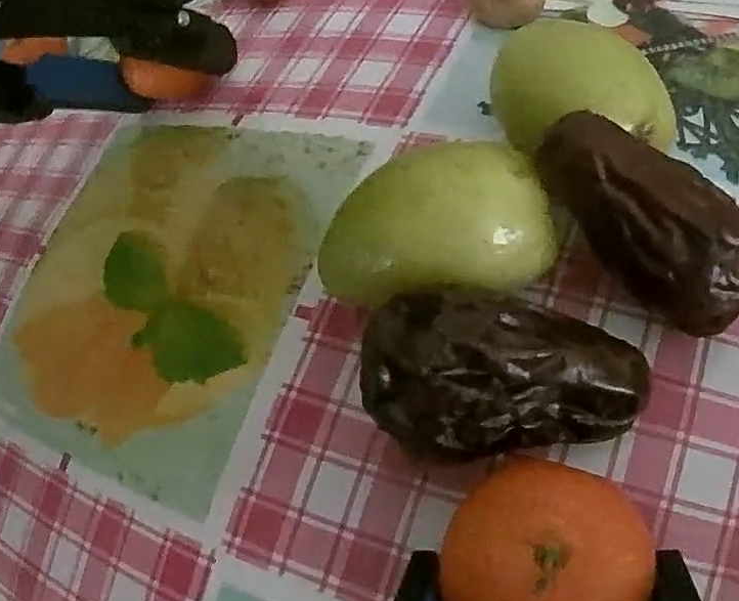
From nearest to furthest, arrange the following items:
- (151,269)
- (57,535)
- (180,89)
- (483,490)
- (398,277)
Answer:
(483,490)
(398,277)
(57,535)
(151,269)
(180,89)

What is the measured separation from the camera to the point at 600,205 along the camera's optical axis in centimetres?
11.4

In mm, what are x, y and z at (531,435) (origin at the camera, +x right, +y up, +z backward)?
(30, -25, -111)

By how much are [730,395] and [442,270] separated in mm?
68

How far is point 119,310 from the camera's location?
180 mm

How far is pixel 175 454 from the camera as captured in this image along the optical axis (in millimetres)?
152

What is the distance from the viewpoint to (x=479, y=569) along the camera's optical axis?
0.309ft

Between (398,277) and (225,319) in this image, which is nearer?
(398,277)

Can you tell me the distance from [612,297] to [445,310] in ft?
0.167

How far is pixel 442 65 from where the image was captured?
0.622ft

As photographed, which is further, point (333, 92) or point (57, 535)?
point (333, 92)

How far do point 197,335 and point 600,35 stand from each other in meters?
0.127

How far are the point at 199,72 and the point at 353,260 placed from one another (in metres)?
0.108

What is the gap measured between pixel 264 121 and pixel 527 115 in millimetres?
95

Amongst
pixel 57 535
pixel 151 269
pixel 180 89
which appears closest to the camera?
pixel 57 535

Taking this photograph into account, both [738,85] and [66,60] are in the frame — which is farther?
[66,60]

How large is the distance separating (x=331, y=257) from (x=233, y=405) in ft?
0.150

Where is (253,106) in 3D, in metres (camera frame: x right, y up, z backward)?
(-0.042, 0.065, -0.204)

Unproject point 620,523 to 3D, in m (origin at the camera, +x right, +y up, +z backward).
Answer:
(0.041, -0.037, -0.093)

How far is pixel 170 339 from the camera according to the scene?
0.169 metres

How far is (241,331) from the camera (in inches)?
6.41

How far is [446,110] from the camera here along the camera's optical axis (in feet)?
0.588

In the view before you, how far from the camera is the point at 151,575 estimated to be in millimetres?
139
